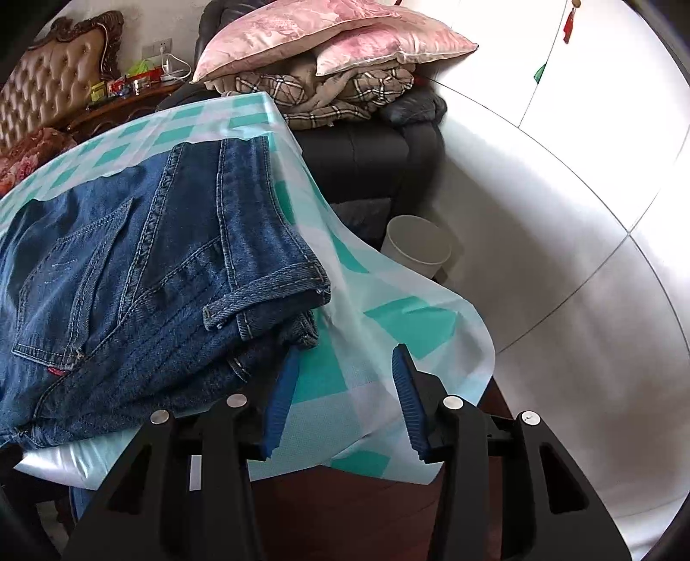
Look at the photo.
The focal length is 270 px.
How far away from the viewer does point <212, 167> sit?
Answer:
6.3 inches
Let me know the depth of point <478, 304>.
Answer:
32.6 inches
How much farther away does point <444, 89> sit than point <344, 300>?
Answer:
21.1 inches
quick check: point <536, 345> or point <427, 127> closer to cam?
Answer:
point <536, 345>
